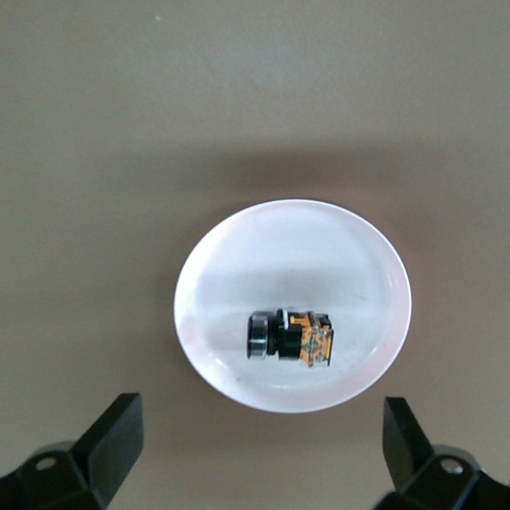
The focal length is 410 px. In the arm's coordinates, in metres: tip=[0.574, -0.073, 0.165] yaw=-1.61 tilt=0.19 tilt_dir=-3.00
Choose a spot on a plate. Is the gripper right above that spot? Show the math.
Plate: pixel (302, 255)
Spot straight below the gripper: (269, 267)
Offset right in the image ≈ 0.026 m
Offset up in the image ≈ 0.010 m
Image right, in the arm's axes = (cos(yaw), sin(yaw)) = (cos(-1.61), sin(-1.61)) = (-0.039, -0.999)
Image up, in the arm's axes = (-sin(yaw), cos(yaw)) = (0.999, -0.039)
Move = offset right × image right + offset up × image up = 0.026 × (-0.039, -0.999) + 0.010 × (0.999, -0.039) = (0.009, -0.026) m
Goal = tip + move = (0.574, -0.073) + (0.009, -0.026) = (0.583, -0.099) m
Distance to move = √(0.009² + (-0.026)²) = 0.028 m
Lined up (within 0.02 m)? 0.028 ≥ 0.02, so no
